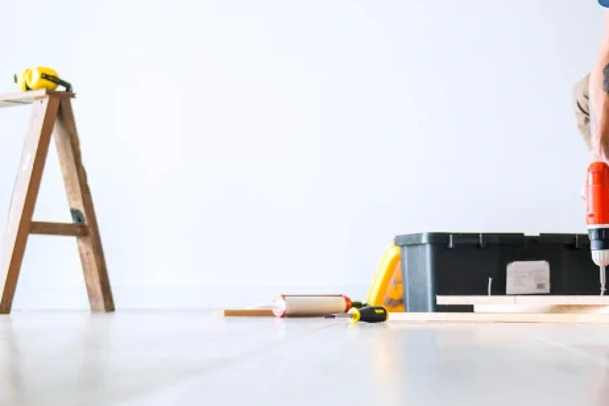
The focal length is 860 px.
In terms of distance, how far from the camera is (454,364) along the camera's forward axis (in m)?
0.92

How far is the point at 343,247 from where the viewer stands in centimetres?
404

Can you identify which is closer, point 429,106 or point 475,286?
point 475,286

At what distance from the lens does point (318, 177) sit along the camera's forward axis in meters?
4.10

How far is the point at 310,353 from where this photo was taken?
1115 mm

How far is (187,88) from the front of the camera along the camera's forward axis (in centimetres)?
431

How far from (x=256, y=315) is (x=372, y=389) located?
2.03m

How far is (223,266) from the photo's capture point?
4.17 m

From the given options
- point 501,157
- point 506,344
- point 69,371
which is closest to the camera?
point 69,371

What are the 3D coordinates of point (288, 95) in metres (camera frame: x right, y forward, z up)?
(-0.07, 4.18, 0.51)

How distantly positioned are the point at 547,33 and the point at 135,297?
7.55 feet

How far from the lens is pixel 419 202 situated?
156 inches

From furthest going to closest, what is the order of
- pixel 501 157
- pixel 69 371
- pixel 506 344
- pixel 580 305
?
pixel 501 157
pixel 580 305
pixel 506 344
pixel 69 371

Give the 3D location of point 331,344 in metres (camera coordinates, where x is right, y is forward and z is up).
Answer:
(0.04, 1.30, -0.22)

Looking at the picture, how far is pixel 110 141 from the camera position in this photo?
14.3 feet

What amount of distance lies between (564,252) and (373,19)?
5.89 feet

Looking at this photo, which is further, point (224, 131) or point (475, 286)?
point (224, 131)

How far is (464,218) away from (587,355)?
289 centimetres

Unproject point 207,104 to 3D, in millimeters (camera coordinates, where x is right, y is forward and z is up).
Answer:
(-465, 4276, 473)

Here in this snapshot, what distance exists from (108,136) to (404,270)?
6.73 feet

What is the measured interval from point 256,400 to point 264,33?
12.3ft

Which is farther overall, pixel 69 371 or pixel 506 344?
pixel 506 344

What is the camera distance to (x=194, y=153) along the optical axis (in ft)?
14.0
